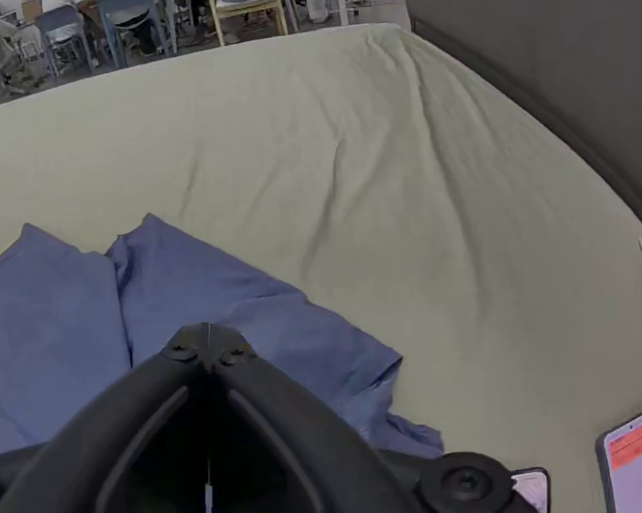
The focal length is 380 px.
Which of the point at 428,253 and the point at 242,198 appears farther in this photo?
the point at 242,198

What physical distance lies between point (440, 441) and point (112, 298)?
0.373m

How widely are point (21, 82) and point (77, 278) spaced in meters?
4.424

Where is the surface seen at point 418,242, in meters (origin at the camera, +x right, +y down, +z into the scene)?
(0.116, -0.013, 0.446)

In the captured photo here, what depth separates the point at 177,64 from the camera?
107.0 centimetres

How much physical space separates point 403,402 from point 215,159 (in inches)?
18.76

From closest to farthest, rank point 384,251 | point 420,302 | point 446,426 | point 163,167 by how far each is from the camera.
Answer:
point 446,426
point 420,302
point 384,251
point 163,167

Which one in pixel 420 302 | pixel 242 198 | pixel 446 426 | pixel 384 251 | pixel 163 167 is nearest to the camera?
pixel 446 426

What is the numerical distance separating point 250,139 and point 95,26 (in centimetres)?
357.8

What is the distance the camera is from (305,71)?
865 mm

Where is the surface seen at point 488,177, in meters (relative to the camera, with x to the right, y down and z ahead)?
(0.248, -0.101, 0.519)

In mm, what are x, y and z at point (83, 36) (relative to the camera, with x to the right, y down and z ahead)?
(-2112, -1993, 2536)

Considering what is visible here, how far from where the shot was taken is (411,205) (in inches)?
19.30

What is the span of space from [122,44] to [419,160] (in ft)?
11.086

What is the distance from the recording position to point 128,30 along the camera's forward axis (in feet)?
8.463

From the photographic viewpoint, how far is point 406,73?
79.3cm

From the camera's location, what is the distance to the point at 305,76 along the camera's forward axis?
2.742 ft

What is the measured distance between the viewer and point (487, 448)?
11.14 inches

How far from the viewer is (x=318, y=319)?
0.368 m

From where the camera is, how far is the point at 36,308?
38.3 centimetres

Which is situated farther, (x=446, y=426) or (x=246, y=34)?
(x=246, y=34)

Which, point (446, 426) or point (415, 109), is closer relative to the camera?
point (446, 426)

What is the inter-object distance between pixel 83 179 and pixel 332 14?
361.5 cm
